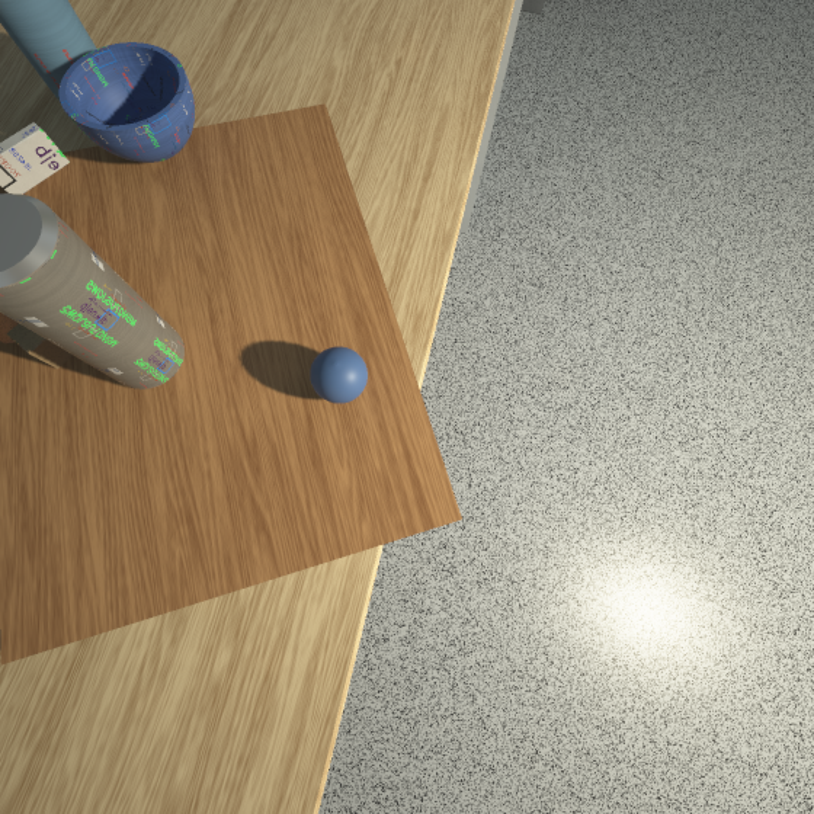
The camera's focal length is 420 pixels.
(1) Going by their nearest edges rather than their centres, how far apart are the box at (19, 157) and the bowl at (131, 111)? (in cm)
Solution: 2.9 centimetres.
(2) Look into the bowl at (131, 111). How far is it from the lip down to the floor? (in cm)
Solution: 4.8 centimetres.
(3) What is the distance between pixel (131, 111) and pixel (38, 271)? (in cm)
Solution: 28.2 centimetres.
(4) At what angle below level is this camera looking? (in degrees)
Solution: 72°.
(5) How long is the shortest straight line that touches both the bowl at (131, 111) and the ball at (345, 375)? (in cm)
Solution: 22.2 centimetres.
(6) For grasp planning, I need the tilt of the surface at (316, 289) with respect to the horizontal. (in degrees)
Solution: 0°.
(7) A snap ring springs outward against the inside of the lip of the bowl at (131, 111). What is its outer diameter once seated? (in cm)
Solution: 8.5 centimetres.
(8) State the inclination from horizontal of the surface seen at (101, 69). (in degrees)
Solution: 85°.
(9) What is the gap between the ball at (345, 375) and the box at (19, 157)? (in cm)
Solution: 29.9 centimetres.
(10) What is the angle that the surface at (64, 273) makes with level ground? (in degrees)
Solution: 90°.
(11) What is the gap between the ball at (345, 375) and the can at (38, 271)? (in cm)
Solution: 9.9 centimetres.
